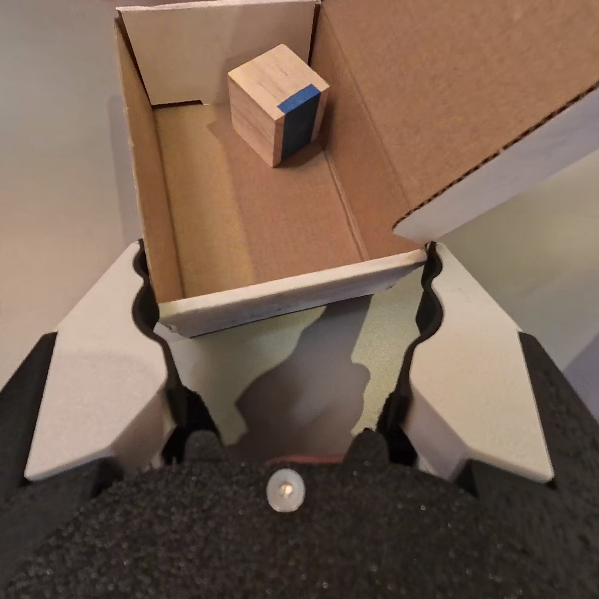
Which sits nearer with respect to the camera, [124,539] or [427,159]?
[124,539]

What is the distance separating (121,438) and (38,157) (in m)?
0.190

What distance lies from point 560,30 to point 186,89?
17.9 centimetres

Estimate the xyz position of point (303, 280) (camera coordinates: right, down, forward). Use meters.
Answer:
(0.001, -0.008, 0.117)

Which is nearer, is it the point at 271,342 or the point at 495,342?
the point at 495,342

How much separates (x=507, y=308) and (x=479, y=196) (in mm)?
119

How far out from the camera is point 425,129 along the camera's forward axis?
0.391 feet

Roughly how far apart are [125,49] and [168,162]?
56mm

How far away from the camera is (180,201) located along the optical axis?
0.571ft

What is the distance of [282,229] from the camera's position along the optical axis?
17.9cm

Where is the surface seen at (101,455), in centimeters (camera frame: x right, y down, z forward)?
(-3.6, 2.8, 6.0)

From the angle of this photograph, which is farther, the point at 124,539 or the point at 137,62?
the point at 137,62

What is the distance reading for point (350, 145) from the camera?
165mm

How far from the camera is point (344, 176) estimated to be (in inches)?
7.02

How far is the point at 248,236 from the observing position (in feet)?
0.575

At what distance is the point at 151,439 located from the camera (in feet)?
0.227

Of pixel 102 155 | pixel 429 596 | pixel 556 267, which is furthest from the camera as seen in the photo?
pixel 556 267

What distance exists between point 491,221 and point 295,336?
0.146 m

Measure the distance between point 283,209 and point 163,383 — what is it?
133 mm

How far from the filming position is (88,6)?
0.201 m

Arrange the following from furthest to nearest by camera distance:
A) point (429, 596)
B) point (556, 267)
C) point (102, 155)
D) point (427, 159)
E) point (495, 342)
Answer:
point (556, 267) > point (102, 155) > point (427, 159) > point (495, 342) > point (429, 596)

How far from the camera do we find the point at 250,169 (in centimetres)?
18.6

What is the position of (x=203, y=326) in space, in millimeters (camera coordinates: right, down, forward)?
(-42, 10, 140)
